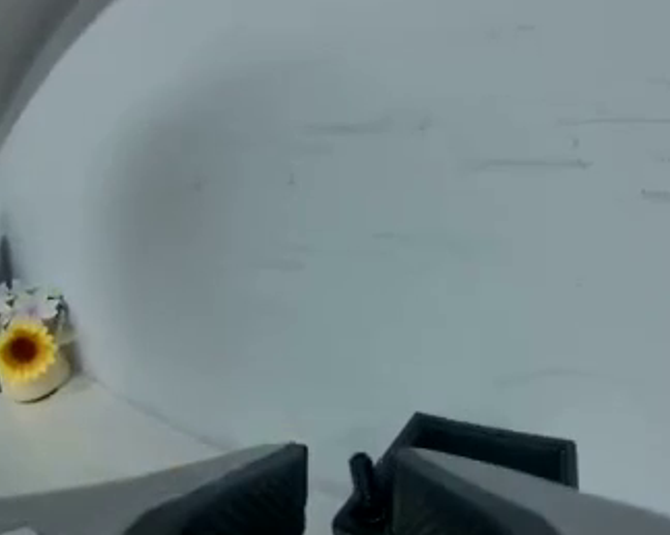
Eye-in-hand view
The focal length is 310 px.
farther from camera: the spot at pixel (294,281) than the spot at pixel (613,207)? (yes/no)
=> yes
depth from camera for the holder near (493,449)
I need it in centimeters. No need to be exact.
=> Close to 13 centimetres.
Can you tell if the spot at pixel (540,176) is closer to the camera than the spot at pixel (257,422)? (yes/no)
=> yes
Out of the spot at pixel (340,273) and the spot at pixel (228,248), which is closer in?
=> The spot at pixel (340,273) is closer to the camera.
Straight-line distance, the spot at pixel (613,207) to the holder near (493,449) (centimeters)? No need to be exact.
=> roughly 14 centimetres
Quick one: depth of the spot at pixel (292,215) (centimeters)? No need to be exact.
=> Looks like 22 centimetres.
